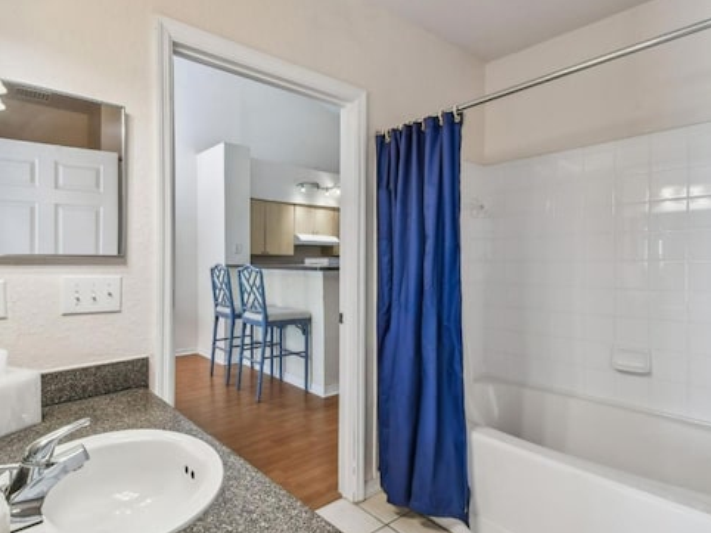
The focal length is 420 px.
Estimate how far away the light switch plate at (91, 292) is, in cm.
126.4
